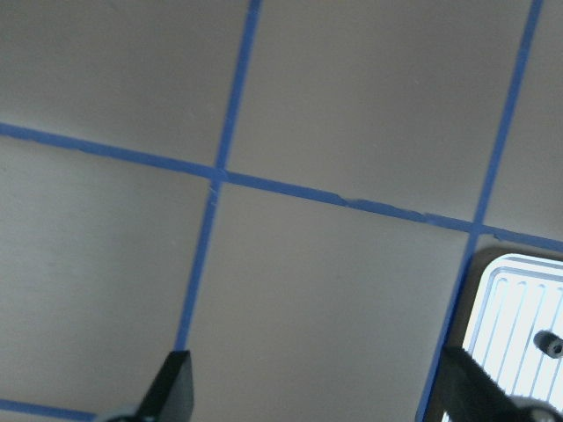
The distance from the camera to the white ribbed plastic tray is 387 mm.
